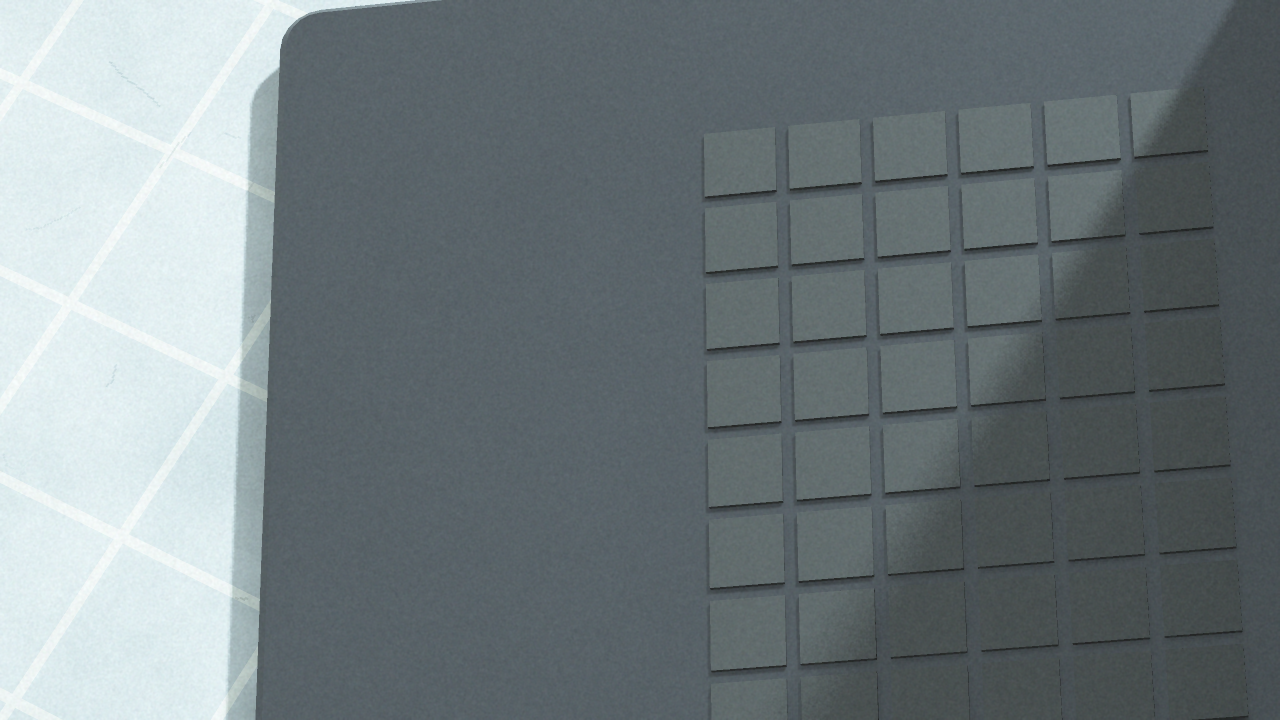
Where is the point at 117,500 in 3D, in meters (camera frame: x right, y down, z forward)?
(-0.116, 0.031, 1.008)

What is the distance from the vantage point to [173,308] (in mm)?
1028

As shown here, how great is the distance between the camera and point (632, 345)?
0.989 metres

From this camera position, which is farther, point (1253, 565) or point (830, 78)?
point (830, 78)

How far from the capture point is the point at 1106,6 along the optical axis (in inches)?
39.60

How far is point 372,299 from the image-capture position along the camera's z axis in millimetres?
1006

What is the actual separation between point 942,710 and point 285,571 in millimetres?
148

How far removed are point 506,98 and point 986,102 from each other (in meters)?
0.109

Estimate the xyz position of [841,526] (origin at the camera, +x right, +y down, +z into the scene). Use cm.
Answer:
(4.3, 3.5, 95.9)

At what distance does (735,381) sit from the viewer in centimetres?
97.9

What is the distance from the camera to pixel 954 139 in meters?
0.998

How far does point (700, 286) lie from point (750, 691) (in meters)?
0.098

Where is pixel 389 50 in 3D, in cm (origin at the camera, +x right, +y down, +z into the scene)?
(-5.7, -7.1, 103.5)

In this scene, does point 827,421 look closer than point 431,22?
Yes

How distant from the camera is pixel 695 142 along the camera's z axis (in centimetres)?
100.9

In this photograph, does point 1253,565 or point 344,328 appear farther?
point 344,328

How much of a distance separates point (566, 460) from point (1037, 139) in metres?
0.126

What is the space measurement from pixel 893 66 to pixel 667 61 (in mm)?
52

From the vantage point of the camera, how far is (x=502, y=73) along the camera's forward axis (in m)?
1.027

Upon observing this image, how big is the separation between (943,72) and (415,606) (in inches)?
6.63

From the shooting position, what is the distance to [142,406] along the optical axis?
1.018m
